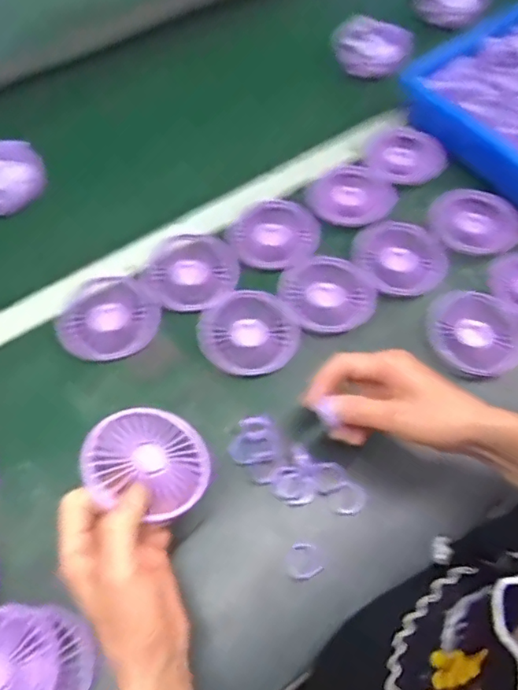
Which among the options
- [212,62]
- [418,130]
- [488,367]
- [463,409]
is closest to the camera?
[463,409]

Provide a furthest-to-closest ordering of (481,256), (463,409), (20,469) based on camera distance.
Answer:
(481,256) > (20,469) > (463,409)

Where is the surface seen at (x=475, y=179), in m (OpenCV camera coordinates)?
(0.254, -0.194, 0.628)

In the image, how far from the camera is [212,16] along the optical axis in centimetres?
100.9

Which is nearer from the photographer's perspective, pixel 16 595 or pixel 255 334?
pixel 16 595

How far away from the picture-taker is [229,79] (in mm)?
1072

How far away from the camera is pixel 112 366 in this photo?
514 millimetres

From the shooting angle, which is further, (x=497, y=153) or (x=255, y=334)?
(x=497, y=153)

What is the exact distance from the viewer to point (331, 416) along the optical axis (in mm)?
420

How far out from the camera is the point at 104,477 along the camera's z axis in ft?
1.182

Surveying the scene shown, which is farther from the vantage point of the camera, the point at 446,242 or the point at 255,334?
the point at 446,242

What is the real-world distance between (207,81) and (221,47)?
0.069 meters

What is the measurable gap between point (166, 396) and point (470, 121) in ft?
1.462

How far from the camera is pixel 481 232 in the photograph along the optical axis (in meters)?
0.589

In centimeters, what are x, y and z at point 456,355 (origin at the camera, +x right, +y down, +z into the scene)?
(19.4, 1.0, 52.5)

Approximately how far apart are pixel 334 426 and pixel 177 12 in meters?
0.930

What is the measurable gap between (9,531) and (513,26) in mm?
819

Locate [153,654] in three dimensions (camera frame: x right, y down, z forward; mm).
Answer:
(-61, 179, 311)

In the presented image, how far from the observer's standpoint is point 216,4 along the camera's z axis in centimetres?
99.9

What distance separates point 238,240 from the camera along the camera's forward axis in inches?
22.61

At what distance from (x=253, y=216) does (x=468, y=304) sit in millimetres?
244

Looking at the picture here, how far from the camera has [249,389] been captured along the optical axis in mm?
520

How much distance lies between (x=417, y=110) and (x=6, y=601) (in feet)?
2.128
